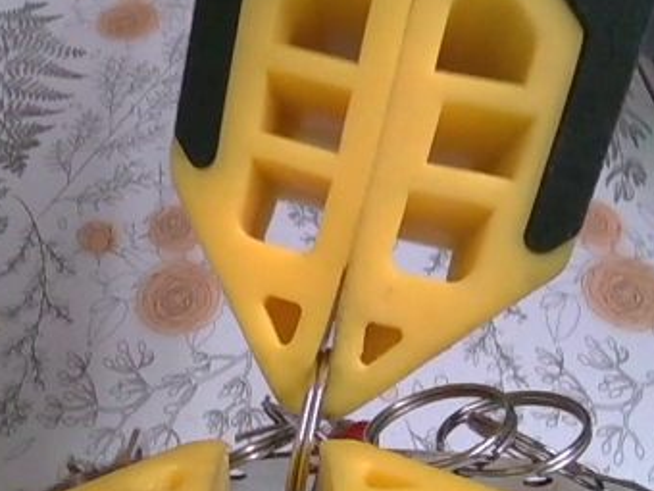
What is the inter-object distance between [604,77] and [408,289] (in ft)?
0.112

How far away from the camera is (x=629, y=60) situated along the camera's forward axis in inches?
3.42

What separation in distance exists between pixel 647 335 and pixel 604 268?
3.7 centimetres

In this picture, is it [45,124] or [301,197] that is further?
[45,124]

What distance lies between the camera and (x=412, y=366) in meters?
0.100

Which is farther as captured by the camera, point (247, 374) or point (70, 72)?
point (70, 72)

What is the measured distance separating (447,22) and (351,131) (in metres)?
0.017

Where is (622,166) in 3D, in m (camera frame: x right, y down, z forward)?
(0.151, -0.041, 0.397)

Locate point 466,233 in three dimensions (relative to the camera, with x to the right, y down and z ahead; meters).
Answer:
(0.018, -0.002, 0.101)

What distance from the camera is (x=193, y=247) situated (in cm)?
35.9

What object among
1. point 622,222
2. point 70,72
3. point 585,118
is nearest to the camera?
point 585,118

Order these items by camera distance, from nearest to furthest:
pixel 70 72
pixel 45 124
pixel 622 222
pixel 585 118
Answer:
pixel 585 118 < pixel 622 222 < pixel 45 124 < pixel 70 72

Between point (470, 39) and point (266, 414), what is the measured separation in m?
0.238

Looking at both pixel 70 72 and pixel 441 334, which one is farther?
pixel 70 72

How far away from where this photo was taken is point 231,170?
9.5cm

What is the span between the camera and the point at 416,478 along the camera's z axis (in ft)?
0.265

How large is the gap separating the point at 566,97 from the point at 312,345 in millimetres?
44

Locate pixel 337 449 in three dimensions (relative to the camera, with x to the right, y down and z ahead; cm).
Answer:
(0.1, 2.3, 8.7)

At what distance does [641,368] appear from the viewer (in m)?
0.328

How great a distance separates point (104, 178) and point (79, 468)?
155 millimetres

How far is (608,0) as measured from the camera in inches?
3.36

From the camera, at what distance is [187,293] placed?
34.4 centimetres

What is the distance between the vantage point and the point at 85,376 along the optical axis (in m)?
0.317
